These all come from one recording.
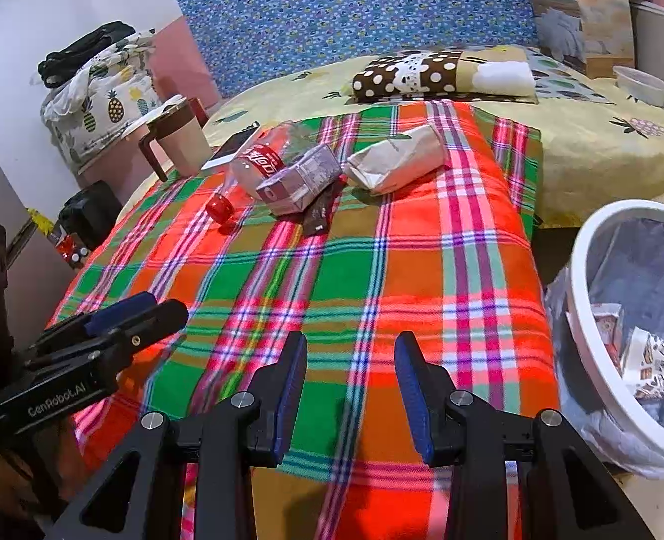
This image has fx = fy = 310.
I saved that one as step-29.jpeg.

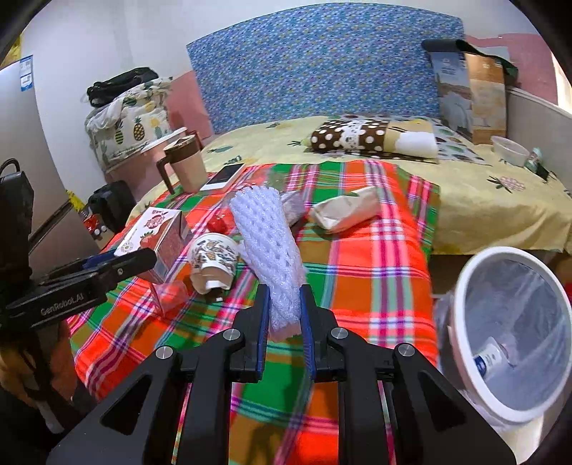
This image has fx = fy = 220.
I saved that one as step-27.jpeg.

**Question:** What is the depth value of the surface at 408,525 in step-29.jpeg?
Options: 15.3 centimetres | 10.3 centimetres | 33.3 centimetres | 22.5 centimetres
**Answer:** 10.3 centimetres

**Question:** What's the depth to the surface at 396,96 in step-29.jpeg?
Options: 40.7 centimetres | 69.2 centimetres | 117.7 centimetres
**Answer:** 69.2 centimetres

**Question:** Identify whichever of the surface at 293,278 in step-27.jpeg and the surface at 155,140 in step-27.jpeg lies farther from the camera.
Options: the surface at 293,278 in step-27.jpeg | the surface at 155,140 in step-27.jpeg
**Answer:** the surface at 155,140 in step-27.jpeg

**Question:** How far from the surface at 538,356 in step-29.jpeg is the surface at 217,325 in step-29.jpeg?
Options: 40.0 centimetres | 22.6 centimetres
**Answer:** 22.6 centimetres

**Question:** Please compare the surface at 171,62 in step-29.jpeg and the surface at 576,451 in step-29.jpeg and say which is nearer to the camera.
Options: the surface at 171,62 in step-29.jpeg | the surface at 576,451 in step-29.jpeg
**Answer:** the surface at 576,451 in step-29.jpeg

